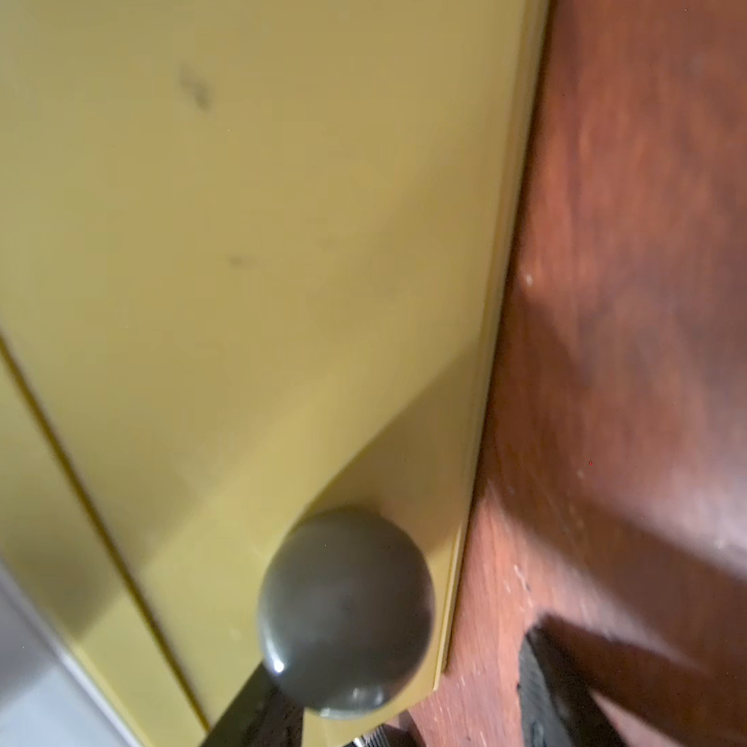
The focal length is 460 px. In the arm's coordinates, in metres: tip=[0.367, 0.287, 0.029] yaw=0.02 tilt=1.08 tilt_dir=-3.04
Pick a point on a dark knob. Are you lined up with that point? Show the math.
Dark knob: pixel (346, 610)
Spot straight below the gripper: (499, 618)
Error right in the image ~ 0.007 m, ignoring height (the point only appears left of the landing spot because of the viewpoint)
Error up in the image ~ 0.034 m
Image right, in the arm's axes = (cos(yaw), sin(yaw)) = (cos(0.02), sin(0.02)) = (1.000, 0.020)
Image up, in the arm's axes = (-sin(yaw), cos(yaw)) = (-0.020, 1.000)
Move = error right * image right + error up * image up = 0.007 * (1.000, 0.020) + 0.034 * (-0.020, 1.000) = (0.006, 0.034) m
Goal = tip + move = (0.367, 0.287) + (0.006, 0.034) = (0.373, 0.321) m
Distance to move = sqrt(0.006**2 + 0.034**2) = 0.035 m
Lined up (within 0.02 m)? 0.035 >= 0.02, so no
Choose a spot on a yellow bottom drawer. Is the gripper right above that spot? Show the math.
Yellow bottom drawer: pixel (205, 239)
Spot straight below the gripper: (499, 618)
Error right in the image ~ -0.006 m
Error up in the image ~ 0.080 m
Image right, in the arm's axes = (cos(yaw), sin(yaw)) = (cos(0.02), sin(0.02)) = (1.000, 0.020)
Image up, in the arm's axes = (-sin(yaw), cos(yaw)) = (-0.020, 1.000)
Move = error right * image right + error up * image up = -0.006 * (1.000, 0.020) + 0.080 * (-0.020, 1.000) = (-0.008, 0.080) m
Goal = tip + move = (0.367, 0.287) + (-0.008, 0.080) = (0.359, 0.367) m
Distance to move = sqrt((-0.008)**2 + 0.080**2) = 0.080 m
Lined up (within 0.02 m)? 0.080 >= 0.02, so no
